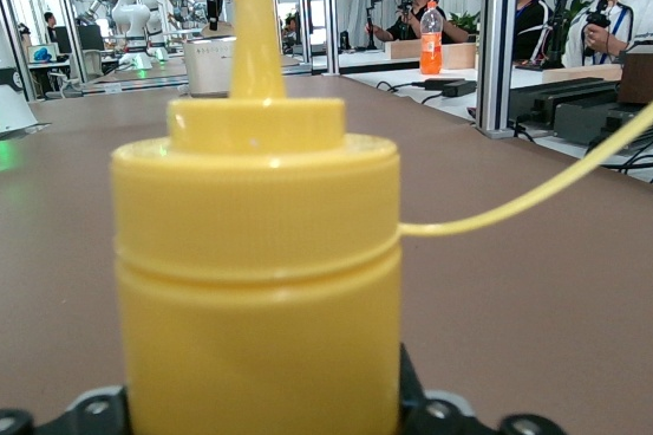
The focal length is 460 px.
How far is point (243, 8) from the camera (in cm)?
9.5
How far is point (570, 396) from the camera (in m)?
0.235
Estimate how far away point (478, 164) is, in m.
0.614
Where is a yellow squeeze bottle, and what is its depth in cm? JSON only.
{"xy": [258, 247], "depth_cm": 8.2}
